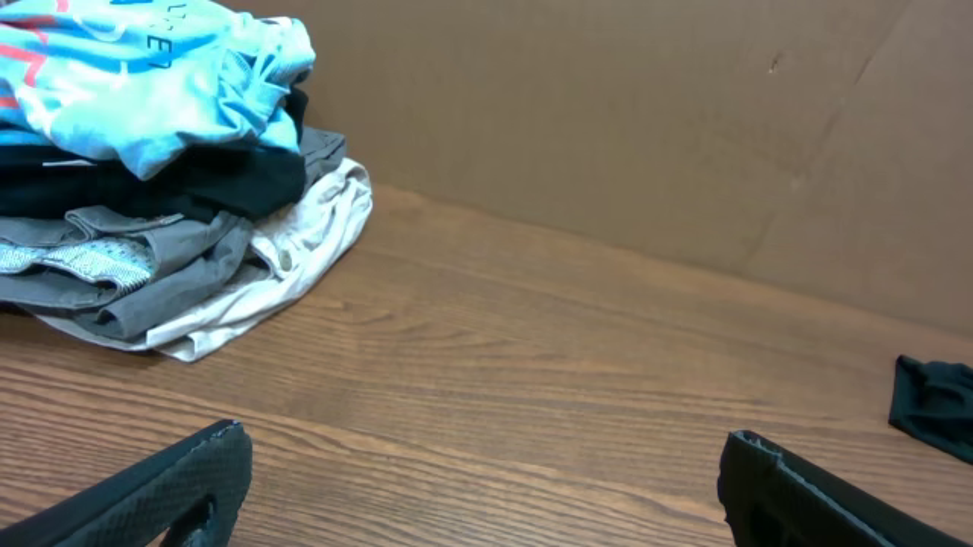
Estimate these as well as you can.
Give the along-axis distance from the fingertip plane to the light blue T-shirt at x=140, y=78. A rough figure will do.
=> 28 cm
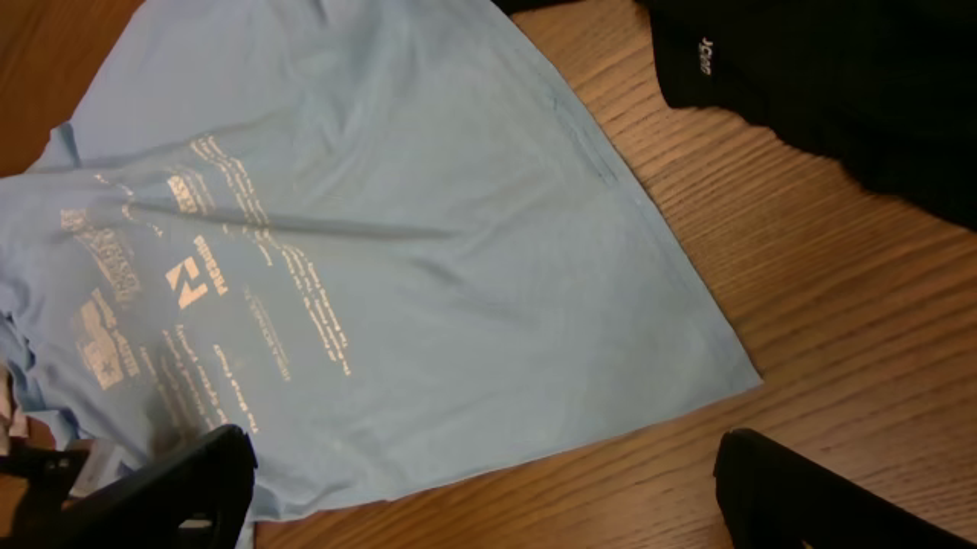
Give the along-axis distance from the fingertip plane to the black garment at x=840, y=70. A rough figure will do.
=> 17 cm
